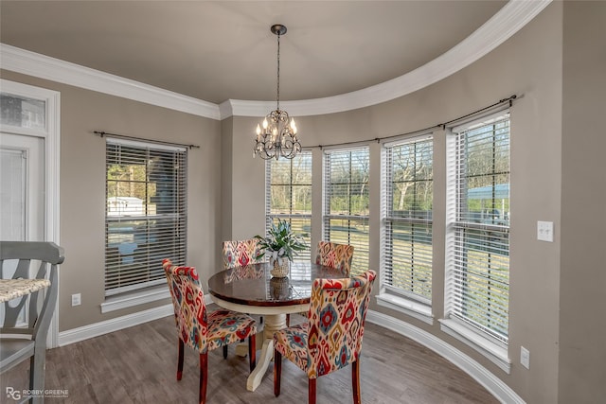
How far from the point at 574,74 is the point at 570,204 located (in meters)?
0.75

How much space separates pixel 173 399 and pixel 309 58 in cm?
303

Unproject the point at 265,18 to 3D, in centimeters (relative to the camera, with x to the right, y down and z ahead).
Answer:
(-28, -137, 219)

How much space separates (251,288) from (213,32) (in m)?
2.06

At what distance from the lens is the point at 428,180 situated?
3051mm

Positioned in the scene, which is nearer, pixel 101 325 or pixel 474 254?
pixel 474 254

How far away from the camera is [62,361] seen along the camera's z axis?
2.63m

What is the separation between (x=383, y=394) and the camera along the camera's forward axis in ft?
7.25

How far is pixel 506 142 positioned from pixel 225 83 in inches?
112

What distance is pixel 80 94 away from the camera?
9.98ft

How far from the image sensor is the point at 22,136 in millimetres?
2736

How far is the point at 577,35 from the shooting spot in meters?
1.68

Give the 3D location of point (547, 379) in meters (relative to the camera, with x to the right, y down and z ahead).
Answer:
(1.49, 1.08, 1.78)

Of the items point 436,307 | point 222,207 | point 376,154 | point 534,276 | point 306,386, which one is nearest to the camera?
point 534,276

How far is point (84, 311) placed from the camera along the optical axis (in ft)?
10.2

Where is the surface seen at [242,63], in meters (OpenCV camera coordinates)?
(-0.59, -1.37, 2.90)

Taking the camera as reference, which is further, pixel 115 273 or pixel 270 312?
pixel 115 273

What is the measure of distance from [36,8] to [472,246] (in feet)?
12.7

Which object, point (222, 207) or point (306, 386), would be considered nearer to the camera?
point (306, 386)

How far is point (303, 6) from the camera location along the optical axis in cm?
204

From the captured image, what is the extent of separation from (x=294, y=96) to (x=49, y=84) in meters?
2.52

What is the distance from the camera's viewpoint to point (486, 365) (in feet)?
7.61

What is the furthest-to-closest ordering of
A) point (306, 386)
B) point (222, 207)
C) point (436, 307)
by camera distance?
point (222, 207)
point (436, 307)
point (306, 386)
